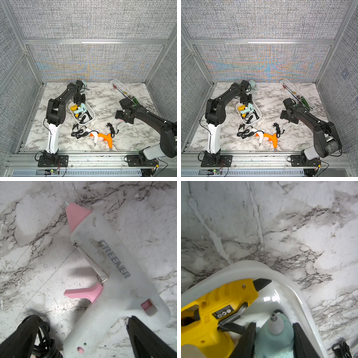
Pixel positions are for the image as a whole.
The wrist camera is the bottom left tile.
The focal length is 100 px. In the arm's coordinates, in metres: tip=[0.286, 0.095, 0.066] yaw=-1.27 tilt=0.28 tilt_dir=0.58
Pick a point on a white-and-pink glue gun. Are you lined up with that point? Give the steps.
White-and-pink glue gun: pixel (113, 272)
Where the gripper would land: (86, 294)
Error right in the picture ≈ 0.028 m
Error up in the picture ≈ 0.045 m
Picture right, in the arm's axes = (cos(yaw), sin(yaw)) = (cos(-1.27), sin(-1.27)) = (0.296, -0.955)
Picture up, in the arm's axes = (-sin(yaw), cos(yaw)) = (0.955, 0.296)
Move = error right × picture right + error up × picture up = 0.028 × (0.296, -0.955) + 0.045 × (0.955, 0.296) = (0.051, -0.013) m
New position = tip + move = (0.286, 0.095) + (0.051, -0.013) = (0.337, 0.082) m
Length of the move = √(0.051² + (-0.013)²) = 0.053 m
Lined up (within 0.02 m)? 0.053 ≥ 0.02, so no
